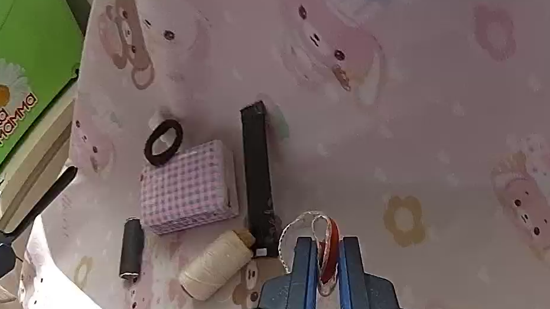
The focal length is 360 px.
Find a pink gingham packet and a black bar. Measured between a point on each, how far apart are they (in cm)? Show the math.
Pink gingham packet: pixel (187, 184), depth ≈ 23.9 cm
Black bar: pixel (259, 169), depth ≈ 23.0 cm
Offset across the image ≈ 5.5 cm
Depth offset = 23.9 - 23.0 = 0.9 cm
Distance = sqrt(offset across the image^2 + depth offset^2) = sqrt(5.5^2 + 0.9^2) = 5.6 cm
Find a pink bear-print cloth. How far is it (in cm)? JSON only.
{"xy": [445, 51], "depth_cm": 15.7}
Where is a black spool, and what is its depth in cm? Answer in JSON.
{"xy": [130, 249], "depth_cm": 24.1}
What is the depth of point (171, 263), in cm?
23.6
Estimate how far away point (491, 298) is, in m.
0.164
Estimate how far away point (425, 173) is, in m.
0.213
